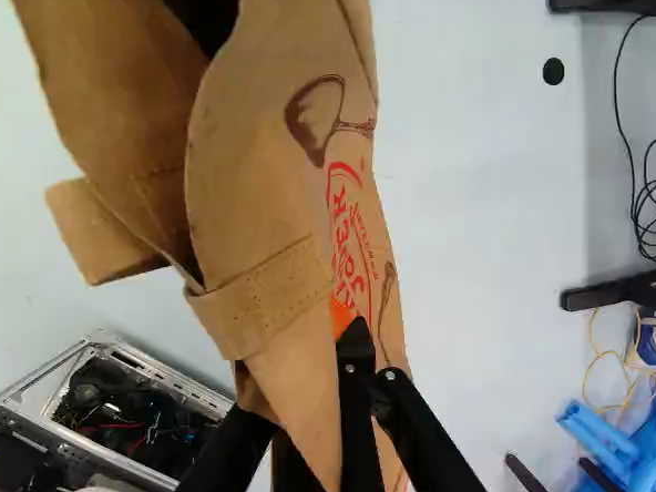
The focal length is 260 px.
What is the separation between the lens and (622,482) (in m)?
0.87

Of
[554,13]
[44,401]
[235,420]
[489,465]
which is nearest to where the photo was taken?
[235,420]

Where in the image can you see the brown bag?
(267, 154)

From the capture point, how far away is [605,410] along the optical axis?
0.97 metres

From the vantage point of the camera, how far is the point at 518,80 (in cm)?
75.2

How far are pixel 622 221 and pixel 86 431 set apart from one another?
163.2 centimetres

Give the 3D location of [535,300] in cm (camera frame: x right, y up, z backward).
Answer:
(69.3, -18.4, -85.6)

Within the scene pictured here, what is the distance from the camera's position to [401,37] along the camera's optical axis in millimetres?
698

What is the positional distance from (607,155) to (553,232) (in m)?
0.30

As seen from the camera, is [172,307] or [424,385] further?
[424,385]

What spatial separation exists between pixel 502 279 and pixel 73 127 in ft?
3.24

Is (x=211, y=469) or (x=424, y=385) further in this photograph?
(x=424, y=385)

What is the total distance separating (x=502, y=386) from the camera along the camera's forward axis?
2.885 ft

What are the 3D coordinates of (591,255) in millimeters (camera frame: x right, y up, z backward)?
(888, -32, -863)

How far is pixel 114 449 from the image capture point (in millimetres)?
536

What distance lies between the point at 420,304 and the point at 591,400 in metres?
0.87

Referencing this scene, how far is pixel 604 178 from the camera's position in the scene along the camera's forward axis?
83.2cm

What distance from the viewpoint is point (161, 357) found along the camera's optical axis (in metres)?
0.71
